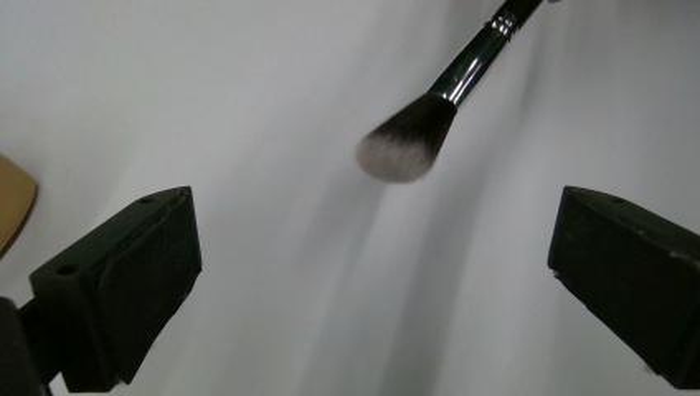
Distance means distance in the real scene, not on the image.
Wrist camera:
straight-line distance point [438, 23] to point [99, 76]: 199 mm.
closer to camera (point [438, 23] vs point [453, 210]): Point [453, 210].
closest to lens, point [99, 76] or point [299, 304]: Point [299, 304].
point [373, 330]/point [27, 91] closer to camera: Point [373, 330].
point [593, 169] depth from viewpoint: 170 mm.
